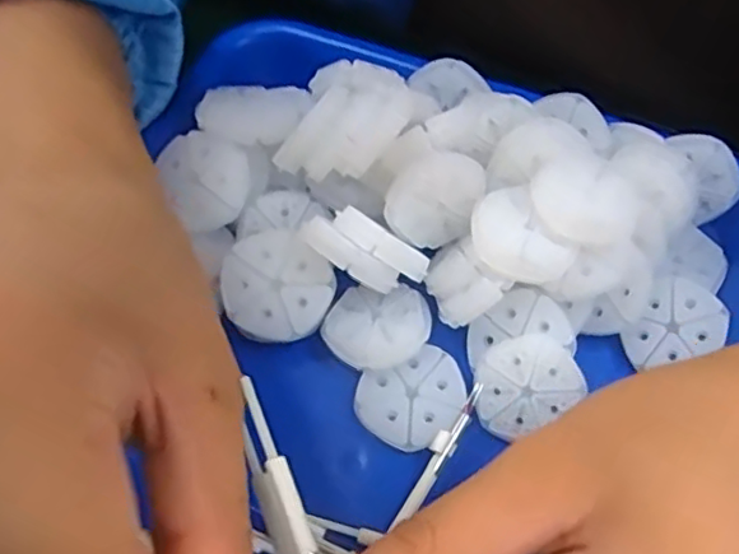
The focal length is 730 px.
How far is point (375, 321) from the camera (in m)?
0.263
